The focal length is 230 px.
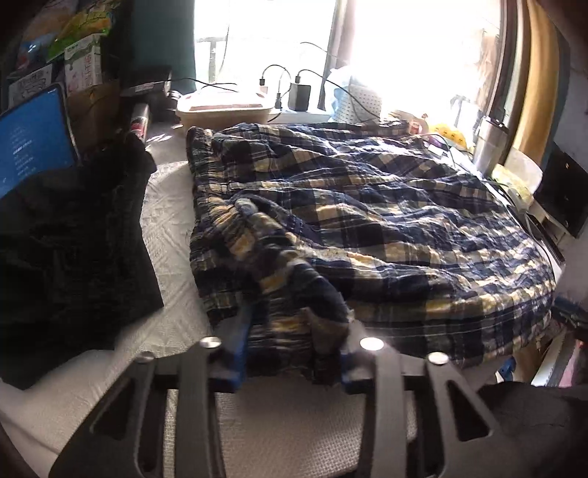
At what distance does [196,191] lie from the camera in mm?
182

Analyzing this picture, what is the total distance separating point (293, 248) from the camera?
11.1cm

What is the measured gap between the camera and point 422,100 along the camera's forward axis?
5.184ft

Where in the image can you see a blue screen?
[33, 146]

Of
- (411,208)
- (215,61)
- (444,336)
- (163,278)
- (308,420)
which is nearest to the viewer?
(308,420)

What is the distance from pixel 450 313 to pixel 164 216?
0.809 ft

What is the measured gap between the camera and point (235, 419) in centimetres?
8.7

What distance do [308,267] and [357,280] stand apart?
3.6 centimetres

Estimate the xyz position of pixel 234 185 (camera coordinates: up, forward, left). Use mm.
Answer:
(52, 191, 51)

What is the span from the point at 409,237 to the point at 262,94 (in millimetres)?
385

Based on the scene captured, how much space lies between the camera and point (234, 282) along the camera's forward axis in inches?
4.70

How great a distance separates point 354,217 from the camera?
174mm

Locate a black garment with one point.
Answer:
(74,239)

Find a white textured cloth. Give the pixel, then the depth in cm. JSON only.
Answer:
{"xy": [165, 228], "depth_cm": 17.4}

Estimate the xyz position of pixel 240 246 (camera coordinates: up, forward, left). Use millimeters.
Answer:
(-2, 117, 27)

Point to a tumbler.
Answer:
[491,143]

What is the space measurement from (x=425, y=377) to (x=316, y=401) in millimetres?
68

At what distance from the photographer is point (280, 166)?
0.736ft

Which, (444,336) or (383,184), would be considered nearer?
(444,336)

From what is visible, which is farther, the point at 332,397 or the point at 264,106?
the point at 264,106

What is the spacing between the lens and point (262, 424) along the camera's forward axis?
0.287 feet
